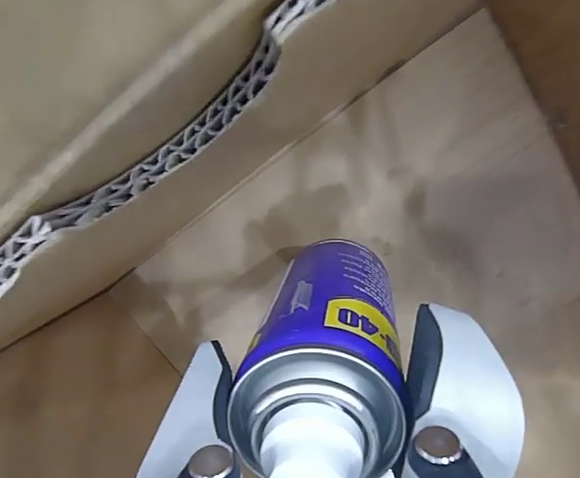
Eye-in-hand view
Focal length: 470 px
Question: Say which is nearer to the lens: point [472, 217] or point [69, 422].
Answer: Point [69, 422]

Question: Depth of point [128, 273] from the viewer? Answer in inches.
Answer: 9.9 inches

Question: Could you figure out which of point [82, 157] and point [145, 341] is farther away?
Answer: Point [145, 341]

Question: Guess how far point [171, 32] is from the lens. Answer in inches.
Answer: 2.9 inches

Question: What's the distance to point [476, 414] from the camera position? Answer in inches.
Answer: 3.5 inches

